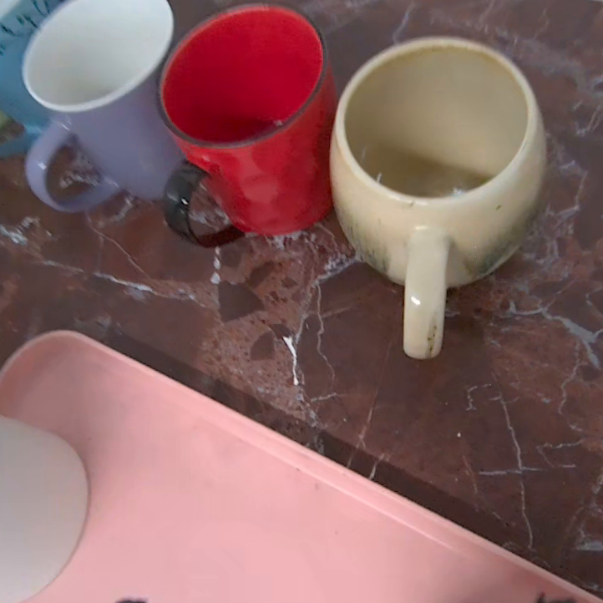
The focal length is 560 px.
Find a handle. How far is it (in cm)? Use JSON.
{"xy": [427, 246], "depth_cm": 23.3}
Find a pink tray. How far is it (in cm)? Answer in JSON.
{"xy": [287, 566], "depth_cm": 26.5}
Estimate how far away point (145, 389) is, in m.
0.314
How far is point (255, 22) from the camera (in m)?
0.305
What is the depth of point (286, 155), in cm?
27.8
